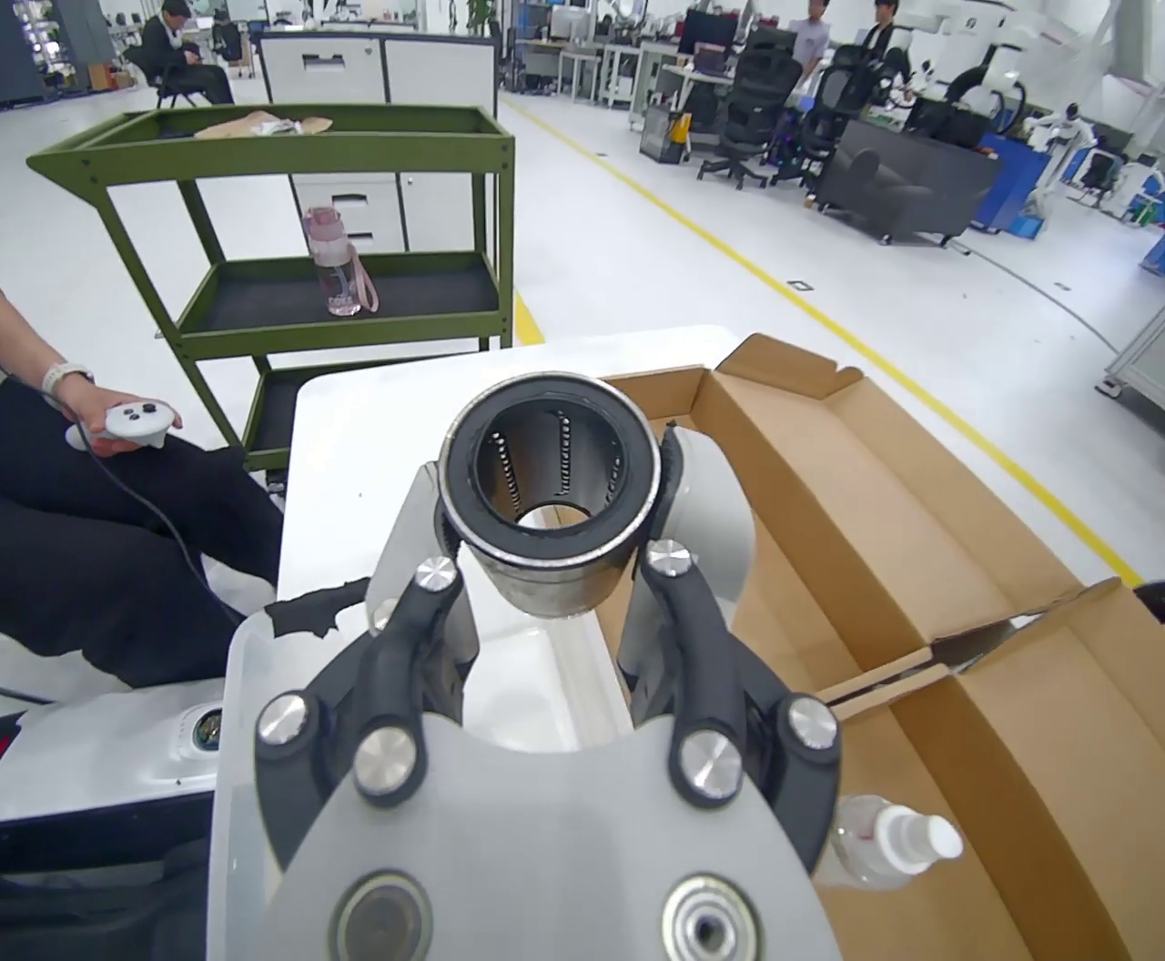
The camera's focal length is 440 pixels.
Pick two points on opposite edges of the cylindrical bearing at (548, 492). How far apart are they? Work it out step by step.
Actual size ≈ 5.4 cm
Opposite edges: (471, 549), (647, 420)
Size in the image = √((647 - 471)² + (549 - 420)²) = 218 px
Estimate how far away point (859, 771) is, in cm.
27.9
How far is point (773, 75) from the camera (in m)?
2.933
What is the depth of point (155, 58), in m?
3.110
